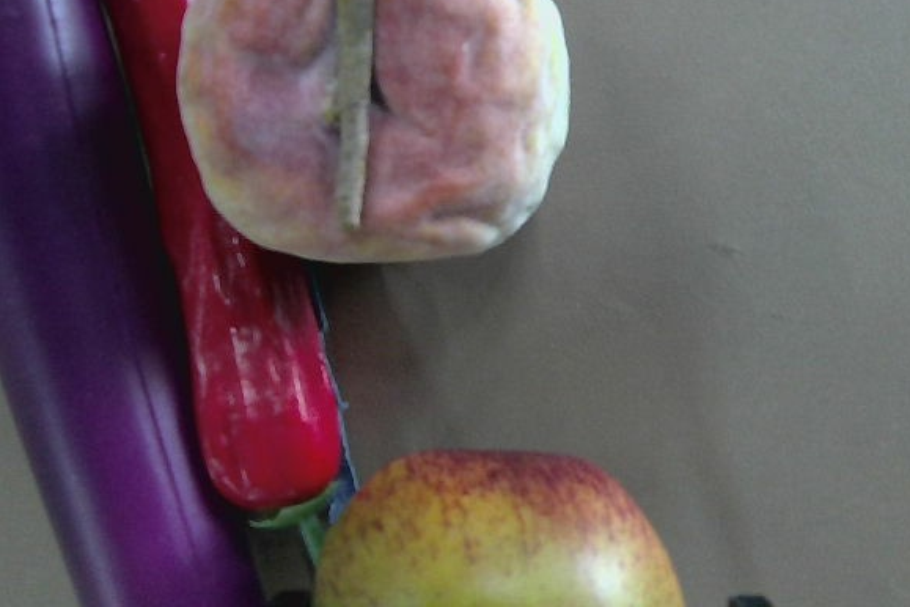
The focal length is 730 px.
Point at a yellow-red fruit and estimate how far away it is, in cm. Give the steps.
Location: (499, 537)
Endpoints: (330, 529), (653, 529)
Span in pixels = 653 - 330 = 323 px
Physical span: about 6.3 cm
Distance = focal length * physical span / span in pixels = 730 * 6.3 / 323 = 14.2 cm
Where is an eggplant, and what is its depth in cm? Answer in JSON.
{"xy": [43, 326], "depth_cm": 15.3}
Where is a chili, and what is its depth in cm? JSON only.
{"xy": [217, 294], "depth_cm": 16.5}
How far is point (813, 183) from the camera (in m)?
0.184
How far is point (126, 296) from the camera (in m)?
0.160
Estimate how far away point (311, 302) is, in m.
0.182
